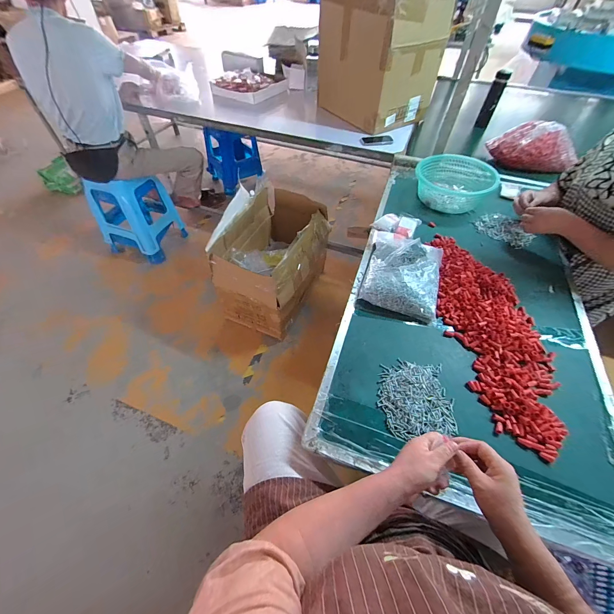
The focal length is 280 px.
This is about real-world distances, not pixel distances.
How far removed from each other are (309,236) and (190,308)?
1.22 meters

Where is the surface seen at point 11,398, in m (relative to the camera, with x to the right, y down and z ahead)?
(-1.582, 0.489, 1.505)

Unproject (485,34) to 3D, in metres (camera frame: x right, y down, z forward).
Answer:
(0.540, -0.822, 0.849)

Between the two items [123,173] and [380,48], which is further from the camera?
[123,173]

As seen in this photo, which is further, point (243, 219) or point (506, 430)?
point (243, 219)

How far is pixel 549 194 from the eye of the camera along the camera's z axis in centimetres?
101.1

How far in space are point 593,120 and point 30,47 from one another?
123.78 inches

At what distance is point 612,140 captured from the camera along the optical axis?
78.3cm

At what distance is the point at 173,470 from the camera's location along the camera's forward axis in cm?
118.0

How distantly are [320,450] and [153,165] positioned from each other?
176.5cm

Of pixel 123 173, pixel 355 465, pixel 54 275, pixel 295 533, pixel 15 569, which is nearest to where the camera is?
pixel 295 533

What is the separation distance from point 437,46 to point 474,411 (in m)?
1.51

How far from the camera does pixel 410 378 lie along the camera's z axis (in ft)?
2.04

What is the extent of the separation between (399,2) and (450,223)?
840 millimetres

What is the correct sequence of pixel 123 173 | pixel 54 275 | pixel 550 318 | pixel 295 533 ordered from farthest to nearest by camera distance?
1. pixel 54 275
2. pixel 123 173
3. pixel 550 318
4. pixel 295 533

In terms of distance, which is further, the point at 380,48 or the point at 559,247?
the point at 380,48

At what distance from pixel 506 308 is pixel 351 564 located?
0.72 meters

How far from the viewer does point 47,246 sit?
6.087 feet

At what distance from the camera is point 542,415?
57.7 centimetres

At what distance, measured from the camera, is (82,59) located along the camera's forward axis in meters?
1.21

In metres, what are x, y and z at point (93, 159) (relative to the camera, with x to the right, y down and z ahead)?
(-1.094, -0.755, 1.442)

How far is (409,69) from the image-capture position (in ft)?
4.09

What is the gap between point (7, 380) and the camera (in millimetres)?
1513
